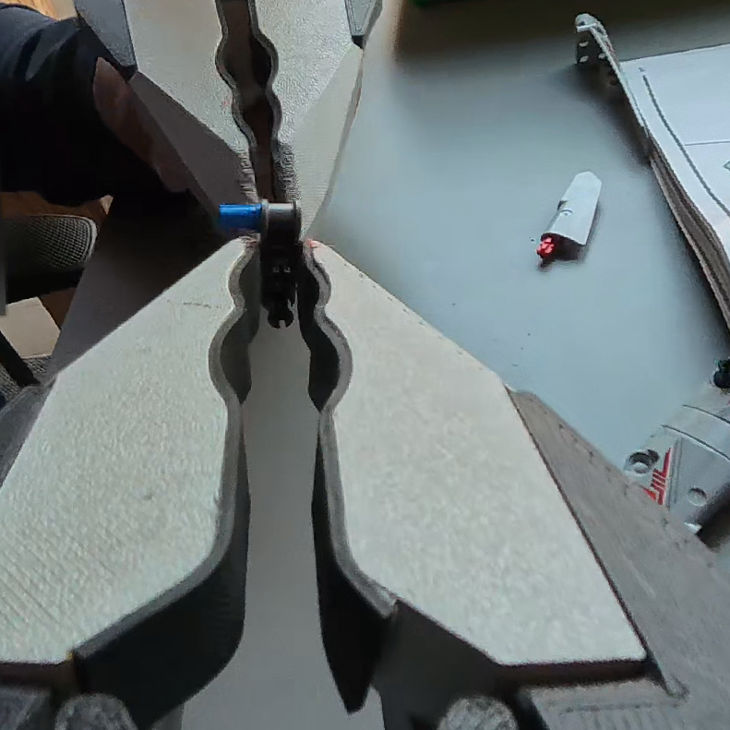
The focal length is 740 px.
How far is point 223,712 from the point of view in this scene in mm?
185

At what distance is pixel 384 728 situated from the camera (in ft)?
0.578

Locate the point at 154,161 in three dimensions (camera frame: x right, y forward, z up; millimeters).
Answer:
(-80, 265, 77)

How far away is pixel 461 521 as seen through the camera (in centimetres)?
8.0

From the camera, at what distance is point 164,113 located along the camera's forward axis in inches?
6.90

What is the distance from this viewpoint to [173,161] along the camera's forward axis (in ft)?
0.590

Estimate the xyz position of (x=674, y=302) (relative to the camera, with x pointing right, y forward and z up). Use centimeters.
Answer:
(9.6, 25.0, 2.2)

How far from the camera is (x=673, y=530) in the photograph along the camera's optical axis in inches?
3.25

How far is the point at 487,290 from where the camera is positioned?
26.8 cm

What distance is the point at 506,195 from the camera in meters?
0.302

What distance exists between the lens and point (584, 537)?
0.080 meters
